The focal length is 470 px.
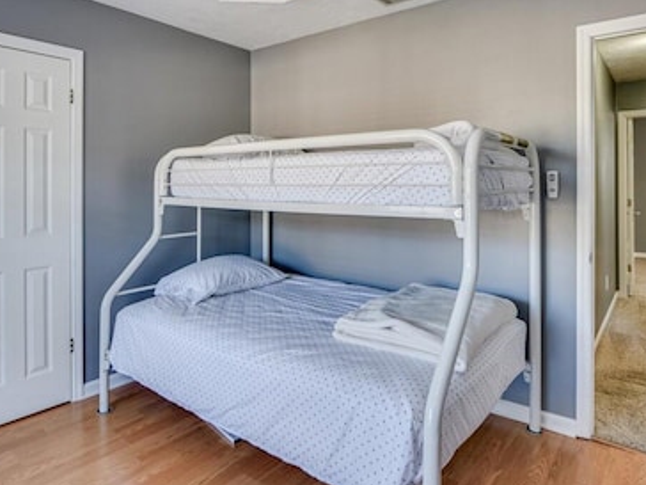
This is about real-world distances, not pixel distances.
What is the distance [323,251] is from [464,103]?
4.51 feet

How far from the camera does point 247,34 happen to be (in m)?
3.27

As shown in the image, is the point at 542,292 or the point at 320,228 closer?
the point at 542,292

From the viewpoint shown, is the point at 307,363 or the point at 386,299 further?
the point at 386,299

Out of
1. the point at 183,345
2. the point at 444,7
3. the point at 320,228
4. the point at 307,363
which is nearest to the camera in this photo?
the point at 307,363

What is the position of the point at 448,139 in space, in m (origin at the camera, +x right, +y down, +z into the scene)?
(0.44, -0.38, 1.68)

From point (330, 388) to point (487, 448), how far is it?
1155mm

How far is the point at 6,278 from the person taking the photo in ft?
7.88

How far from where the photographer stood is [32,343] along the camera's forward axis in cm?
256

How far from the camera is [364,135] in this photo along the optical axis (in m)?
1.79

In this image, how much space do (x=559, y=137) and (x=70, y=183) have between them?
2712 mm

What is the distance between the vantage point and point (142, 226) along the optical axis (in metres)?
3.03

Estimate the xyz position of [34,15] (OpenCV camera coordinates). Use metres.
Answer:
(-1.60, -1.26, 2.34)

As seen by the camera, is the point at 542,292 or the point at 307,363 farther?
the point at 542,292

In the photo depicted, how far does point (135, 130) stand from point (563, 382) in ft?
9.37

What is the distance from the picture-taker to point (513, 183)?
2.13 m

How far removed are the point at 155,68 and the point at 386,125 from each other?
1.60 metres

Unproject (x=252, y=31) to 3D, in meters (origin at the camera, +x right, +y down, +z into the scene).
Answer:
(-0.52, -1.53, 3.20)

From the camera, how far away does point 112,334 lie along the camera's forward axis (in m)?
2.85

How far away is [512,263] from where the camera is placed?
8.74 ft

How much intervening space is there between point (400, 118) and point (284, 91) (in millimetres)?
1031

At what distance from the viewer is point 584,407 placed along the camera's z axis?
256 centimetres

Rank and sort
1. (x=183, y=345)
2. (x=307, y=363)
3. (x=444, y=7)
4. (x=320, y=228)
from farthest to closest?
1. (x=320, y=228)
2. (x=444, y=7)
3. (x=183, y=345)
4. (x=307, y=363)
